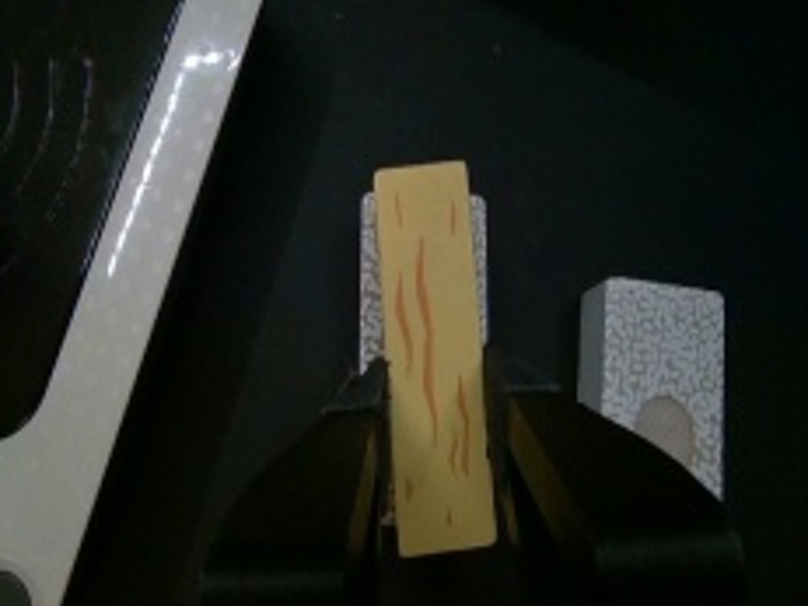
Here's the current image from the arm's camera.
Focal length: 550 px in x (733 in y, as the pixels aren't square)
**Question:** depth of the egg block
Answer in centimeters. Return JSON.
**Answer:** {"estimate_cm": 13.5}

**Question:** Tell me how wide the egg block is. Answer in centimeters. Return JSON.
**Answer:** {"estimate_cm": 2.3}

